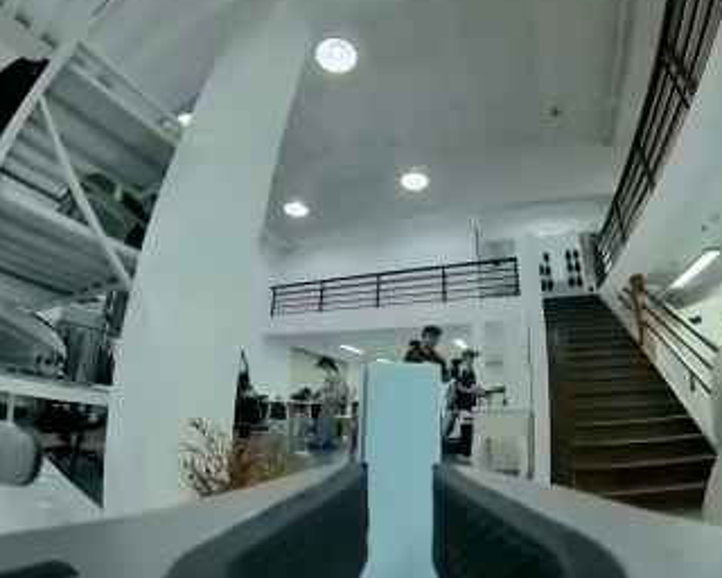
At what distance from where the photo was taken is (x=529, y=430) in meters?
2.094

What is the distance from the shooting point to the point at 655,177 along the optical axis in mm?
2825

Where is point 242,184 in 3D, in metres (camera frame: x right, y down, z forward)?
(-0.366, -0.321, 1.008)

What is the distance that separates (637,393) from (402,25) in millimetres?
5868

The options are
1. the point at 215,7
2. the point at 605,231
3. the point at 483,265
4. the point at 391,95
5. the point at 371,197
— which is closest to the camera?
the point at 215,7

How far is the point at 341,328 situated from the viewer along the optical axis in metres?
7.683

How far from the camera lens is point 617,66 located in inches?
170.64

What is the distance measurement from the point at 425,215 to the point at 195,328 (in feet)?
25.495

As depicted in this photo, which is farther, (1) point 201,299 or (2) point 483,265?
(2) point 483,265

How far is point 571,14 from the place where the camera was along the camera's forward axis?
3842 millimetres

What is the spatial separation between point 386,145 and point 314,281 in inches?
146.40

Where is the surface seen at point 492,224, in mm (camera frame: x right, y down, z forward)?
(3088, -1541, 7549)

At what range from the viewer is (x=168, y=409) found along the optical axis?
731 mm

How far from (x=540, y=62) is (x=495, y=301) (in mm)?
4492

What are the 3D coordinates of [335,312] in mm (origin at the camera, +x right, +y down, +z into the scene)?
(-608, 548, 7886)

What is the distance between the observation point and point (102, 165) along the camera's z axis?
4.015ft

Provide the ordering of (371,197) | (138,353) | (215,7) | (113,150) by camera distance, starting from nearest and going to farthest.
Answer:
(138,353) → (113,150) → (215,7) → (371,197)

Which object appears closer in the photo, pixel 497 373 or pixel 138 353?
pixel 138 353

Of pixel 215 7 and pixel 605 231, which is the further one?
pixel 605 231

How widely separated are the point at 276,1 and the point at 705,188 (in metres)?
3.319

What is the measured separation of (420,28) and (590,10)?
2707 millimetres

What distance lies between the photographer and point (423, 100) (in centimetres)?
573.6

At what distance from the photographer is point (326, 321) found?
7.929 m
